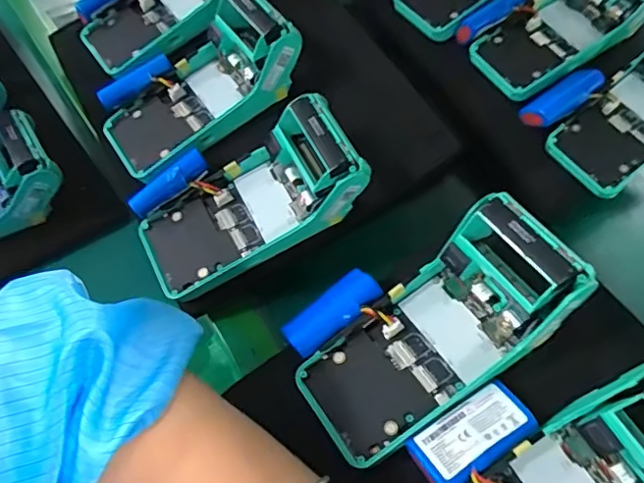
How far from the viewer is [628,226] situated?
549mm

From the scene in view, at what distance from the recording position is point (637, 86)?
49.9cm

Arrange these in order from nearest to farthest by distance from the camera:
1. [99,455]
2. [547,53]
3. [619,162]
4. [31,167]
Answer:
[99,455] → [31,167] → [619,162] → [547,53]

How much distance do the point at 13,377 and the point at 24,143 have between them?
25.1 centimetres

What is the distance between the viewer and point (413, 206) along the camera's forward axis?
1.691 feet

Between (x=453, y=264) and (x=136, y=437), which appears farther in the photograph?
(x=453, y=264)

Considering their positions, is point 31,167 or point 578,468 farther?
point 31,167

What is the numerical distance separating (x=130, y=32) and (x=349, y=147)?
260mm

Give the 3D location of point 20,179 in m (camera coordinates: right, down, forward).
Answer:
(-0.230, -0.048, 0.413)

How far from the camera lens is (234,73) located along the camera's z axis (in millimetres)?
460

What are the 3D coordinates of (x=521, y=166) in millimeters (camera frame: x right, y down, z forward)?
(181, -68, 507)

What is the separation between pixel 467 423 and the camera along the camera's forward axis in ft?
1.016

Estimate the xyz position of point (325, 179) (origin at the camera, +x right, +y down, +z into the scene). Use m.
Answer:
(0.002, -0.041, 0.367)

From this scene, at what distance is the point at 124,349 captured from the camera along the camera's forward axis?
0.808ft

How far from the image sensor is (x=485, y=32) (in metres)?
0.527

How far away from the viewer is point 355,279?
0.357m

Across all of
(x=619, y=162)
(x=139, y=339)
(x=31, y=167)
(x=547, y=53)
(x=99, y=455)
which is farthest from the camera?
(x=547, y=53)

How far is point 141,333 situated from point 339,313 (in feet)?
0.431

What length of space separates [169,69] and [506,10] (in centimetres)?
31.8

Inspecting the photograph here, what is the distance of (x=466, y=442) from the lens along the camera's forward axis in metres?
0.303

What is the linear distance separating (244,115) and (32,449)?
0.979 ft

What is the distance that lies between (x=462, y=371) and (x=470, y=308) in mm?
41

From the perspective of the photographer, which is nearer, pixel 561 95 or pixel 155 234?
pixel 155 234
